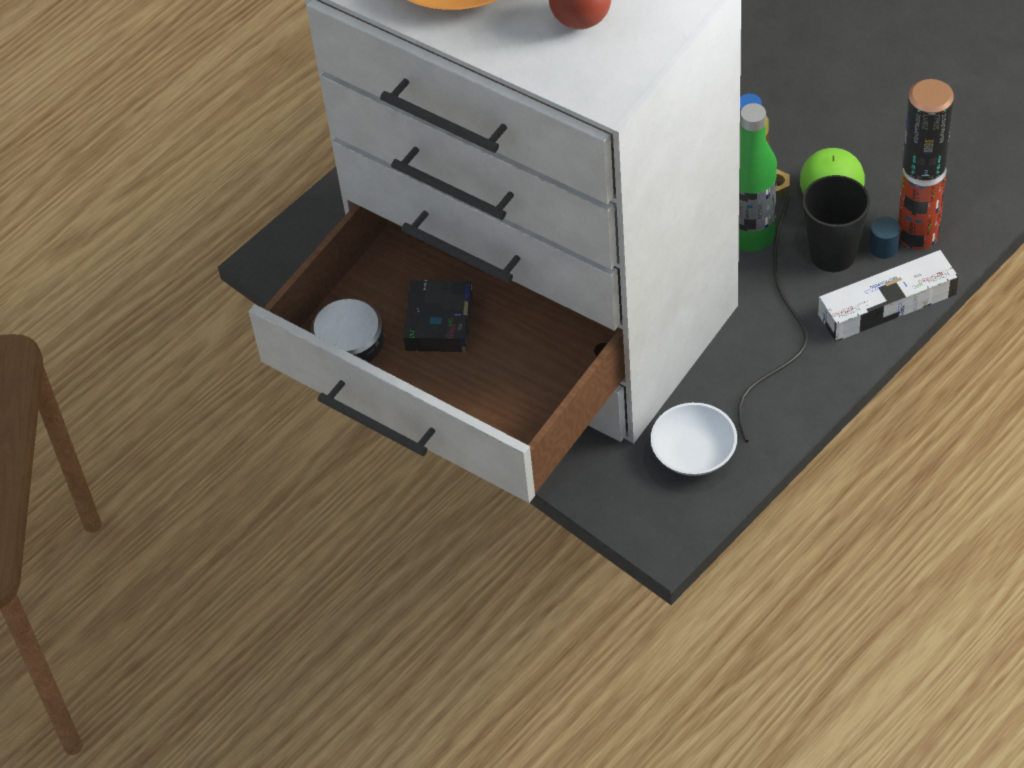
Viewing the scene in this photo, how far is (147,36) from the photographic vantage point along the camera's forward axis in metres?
4.473

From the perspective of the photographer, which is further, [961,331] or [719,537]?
[961,331]

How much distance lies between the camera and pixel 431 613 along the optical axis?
147.45 inches

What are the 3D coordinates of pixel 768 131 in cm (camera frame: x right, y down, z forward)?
(32.9, -32.4, 323.5)

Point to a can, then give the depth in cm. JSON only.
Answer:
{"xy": [351, 327], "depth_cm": 298.8}

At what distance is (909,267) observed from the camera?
3135mm

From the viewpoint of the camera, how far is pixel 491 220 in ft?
9.334

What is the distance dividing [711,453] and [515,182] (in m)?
0.475

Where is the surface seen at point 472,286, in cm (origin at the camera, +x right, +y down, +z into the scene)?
(-4.8, -11.8, 305.6)

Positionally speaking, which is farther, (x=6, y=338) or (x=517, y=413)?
(x=6, y=338)

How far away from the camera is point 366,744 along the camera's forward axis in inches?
142.74

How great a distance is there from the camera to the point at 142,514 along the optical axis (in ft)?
12.736

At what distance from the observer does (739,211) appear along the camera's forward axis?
3.158 meters

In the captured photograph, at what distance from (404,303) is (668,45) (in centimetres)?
55.3

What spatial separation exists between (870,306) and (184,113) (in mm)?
1652

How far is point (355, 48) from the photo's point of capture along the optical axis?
2.747 m

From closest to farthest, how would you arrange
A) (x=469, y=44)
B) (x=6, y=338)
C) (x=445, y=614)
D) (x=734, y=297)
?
(x=469, y=44) < (x=734, y=297) < (x=6, y=338) < (x=445, y=614)

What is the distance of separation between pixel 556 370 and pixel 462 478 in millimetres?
930
